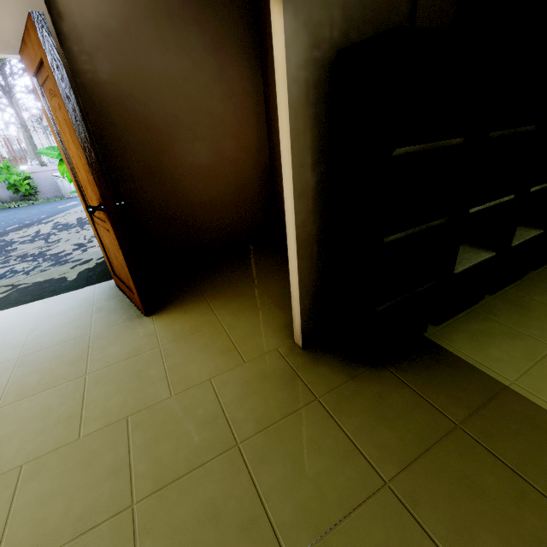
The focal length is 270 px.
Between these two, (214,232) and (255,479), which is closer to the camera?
(255,479)

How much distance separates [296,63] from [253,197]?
2.41 meters

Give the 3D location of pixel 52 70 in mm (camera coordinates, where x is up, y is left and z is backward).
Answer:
(1218, 1325, -1641)

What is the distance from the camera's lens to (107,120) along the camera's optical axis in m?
2.60

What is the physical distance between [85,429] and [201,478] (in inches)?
31.0

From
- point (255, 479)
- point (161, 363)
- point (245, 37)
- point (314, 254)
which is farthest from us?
point (245, 37)

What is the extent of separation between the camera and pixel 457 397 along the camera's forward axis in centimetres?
152

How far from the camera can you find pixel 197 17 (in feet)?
8.64

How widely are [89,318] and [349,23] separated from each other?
2.91 meters

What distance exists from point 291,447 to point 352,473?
30 cm

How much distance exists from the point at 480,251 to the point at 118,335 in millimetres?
2935

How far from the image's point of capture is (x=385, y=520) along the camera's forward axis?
108cm

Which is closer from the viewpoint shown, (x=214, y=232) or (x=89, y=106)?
(x=89, y=106)

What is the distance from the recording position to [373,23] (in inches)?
51.6

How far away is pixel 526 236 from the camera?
7.22 feet

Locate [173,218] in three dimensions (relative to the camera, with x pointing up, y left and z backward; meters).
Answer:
(0.65, 1.18, -3.21)

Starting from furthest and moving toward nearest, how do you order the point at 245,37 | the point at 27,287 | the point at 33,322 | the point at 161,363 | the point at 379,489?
1. the point at 27,287
2. the point at 245,37
3. the point at 33,322
4. the point at 161,363
5. the point at 379,489

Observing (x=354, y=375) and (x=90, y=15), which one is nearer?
(x=354, y=375)

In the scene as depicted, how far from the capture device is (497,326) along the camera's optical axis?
198 centimetres

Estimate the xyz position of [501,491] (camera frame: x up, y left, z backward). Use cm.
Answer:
(-90, -94, -113)

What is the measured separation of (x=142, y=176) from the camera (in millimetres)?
2908

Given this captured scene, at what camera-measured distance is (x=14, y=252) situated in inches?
221

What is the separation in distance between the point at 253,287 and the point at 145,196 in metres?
1.57
